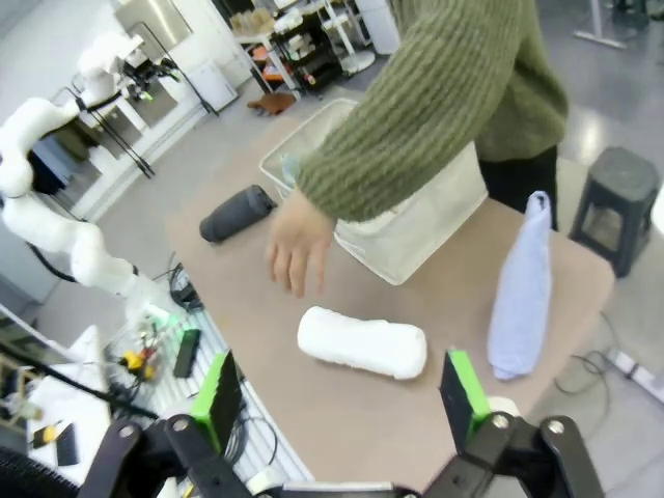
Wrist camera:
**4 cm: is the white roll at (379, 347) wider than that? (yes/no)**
Yes.

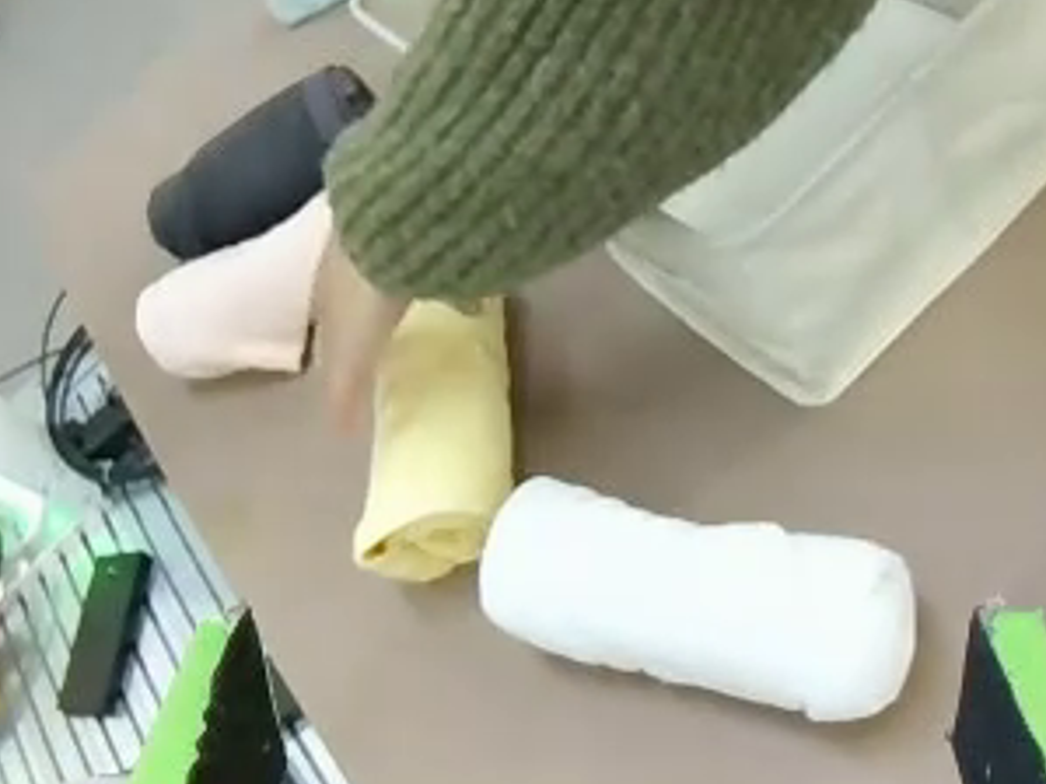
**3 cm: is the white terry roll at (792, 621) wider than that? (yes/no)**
Yes.

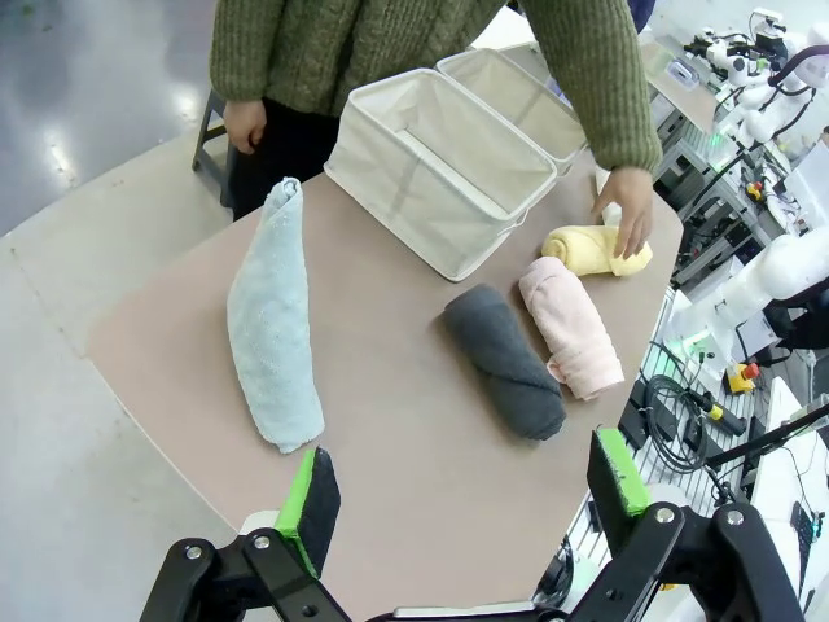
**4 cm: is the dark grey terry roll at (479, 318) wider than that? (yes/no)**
Yes.

